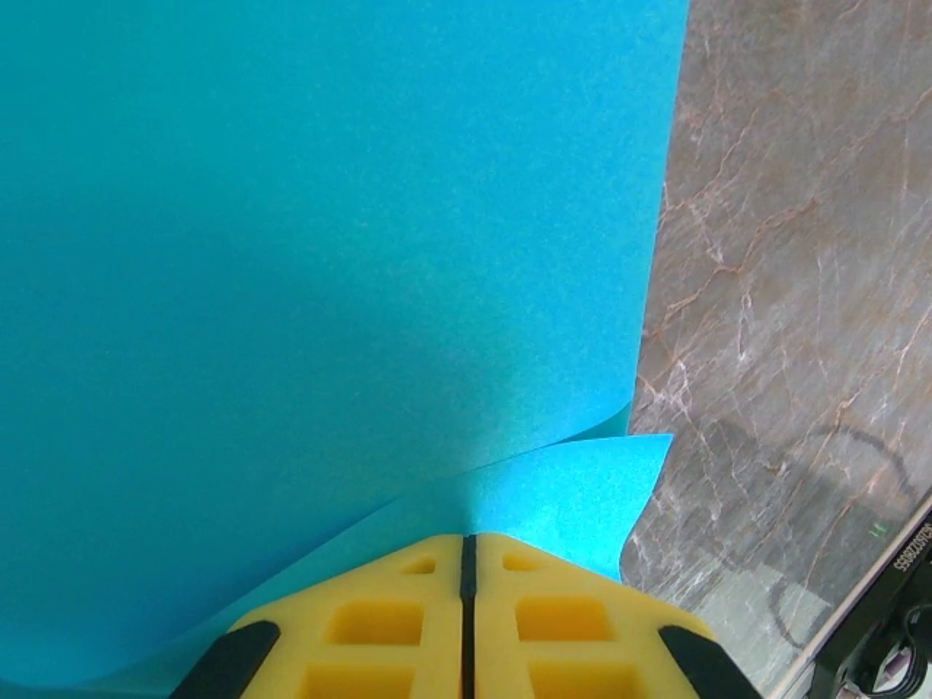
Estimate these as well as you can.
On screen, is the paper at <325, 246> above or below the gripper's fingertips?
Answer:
Above.
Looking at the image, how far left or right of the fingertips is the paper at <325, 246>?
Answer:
1.6 cm to the left.
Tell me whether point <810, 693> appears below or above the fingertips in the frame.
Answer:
Below.
